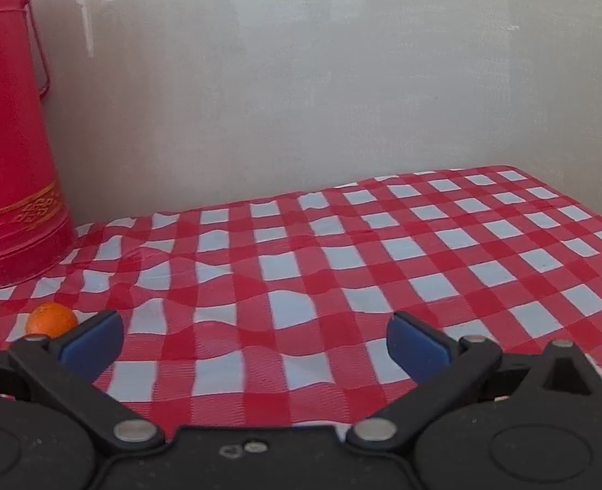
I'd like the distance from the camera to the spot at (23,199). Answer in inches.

12.6 in

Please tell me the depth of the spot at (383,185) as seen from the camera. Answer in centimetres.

48.6 cm

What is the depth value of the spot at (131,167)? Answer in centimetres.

45.2 cm

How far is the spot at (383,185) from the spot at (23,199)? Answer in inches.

15.7 in

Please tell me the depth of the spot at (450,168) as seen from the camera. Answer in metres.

0.538 m

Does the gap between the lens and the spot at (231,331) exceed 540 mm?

no

